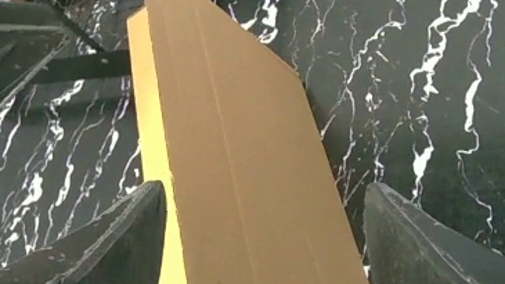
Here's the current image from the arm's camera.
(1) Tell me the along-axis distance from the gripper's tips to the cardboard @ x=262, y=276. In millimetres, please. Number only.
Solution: 47
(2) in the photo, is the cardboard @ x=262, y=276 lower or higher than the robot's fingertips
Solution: lower
